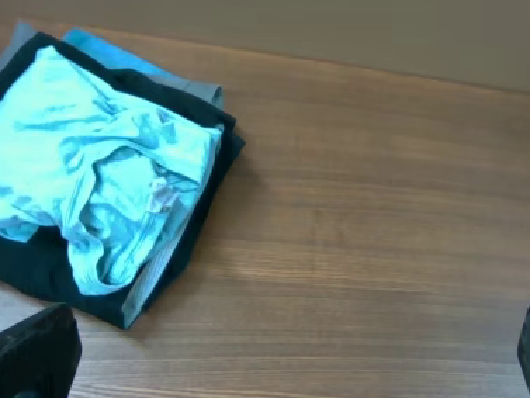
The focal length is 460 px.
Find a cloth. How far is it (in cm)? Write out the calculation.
Location: (28, 265)
Edges: (35, 297), (129, 70)
Apparent span = sqrt((129 - 35)^2 + (297 - 70)^2) = 246 px
Physical span: about 24.5 cm
Depth = focal length * physical span / apparent span = 460 * 24.5 / 246 = 45.8 cm
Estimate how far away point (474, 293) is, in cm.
57.7
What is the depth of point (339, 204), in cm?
60.7
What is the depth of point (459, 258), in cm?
60.0
